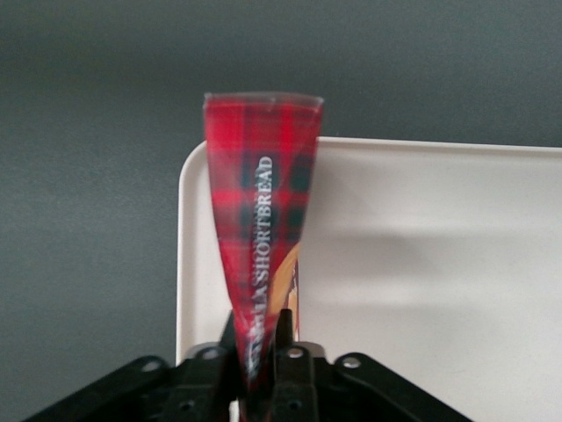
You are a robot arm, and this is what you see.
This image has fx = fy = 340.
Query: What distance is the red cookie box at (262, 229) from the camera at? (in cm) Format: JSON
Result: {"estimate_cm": 11.3}
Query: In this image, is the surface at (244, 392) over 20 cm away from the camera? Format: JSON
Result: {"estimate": false}
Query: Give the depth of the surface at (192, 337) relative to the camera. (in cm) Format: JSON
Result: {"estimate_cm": 21.6}
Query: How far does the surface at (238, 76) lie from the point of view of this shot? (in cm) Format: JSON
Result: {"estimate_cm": 21.5}
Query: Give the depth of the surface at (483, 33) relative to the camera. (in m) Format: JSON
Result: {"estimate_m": 0.229}
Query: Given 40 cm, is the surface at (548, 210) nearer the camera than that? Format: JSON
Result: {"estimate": true}
